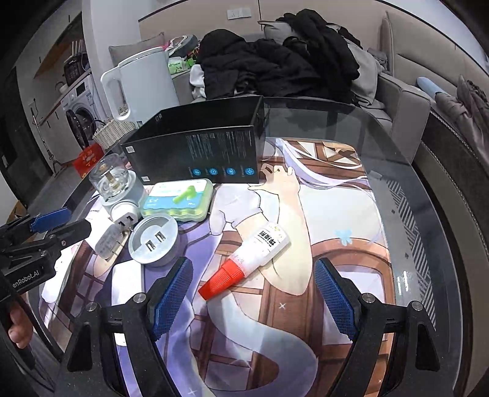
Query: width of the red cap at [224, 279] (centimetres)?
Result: 1.5 cm
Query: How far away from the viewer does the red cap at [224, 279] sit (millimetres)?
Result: 131 mm
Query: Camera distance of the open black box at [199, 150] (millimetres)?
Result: 188 mm
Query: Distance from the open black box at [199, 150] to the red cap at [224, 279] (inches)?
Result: 5.3 in
